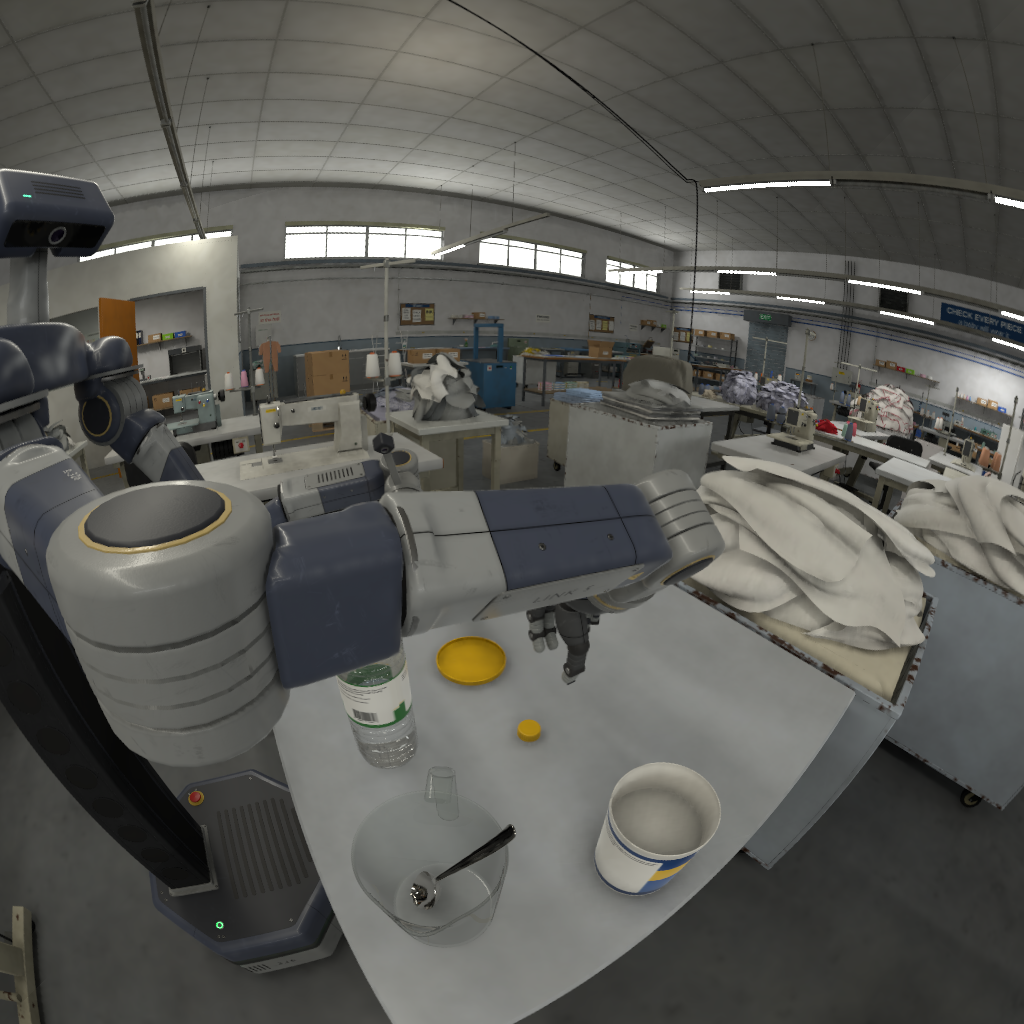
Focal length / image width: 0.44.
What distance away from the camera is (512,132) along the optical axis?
5.448m

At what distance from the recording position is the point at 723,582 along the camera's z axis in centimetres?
86.4

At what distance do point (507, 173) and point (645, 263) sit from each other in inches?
290.67

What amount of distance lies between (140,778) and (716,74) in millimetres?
6782

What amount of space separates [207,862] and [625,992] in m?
0.997

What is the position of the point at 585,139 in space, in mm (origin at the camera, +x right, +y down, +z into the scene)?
(1216, -6164, 5558)

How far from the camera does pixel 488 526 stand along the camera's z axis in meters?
0.209

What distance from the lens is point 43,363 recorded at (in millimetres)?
266

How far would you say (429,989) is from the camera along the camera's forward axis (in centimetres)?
23.1

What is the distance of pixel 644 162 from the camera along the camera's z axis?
6.214m

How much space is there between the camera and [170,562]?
101 millimetres

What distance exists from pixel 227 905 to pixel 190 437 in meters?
2.379

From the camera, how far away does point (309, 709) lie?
553mm

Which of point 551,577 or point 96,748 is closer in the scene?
point 551,577

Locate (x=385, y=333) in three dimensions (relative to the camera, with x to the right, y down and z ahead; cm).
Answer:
(-57.1, -80.6, 186.2)

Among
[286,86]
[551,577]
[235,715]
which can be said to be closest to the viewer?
[235,715]

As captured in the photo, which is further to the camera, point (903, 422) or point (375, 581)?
point (903, 422)

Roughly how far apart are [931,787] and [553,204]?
40.795ft

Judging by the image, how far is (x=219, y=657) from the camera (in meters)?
0.115

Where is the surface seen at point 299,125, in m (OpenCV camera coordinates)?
(-3.219, -5.855, 4.449)

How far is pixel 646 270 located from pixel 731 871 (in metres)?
11.551

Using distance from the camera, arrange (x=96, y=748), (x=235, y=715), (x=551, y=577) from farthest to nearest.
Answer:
(x=96, y=748) → (x=551, y=577) → (x=235, y=715)
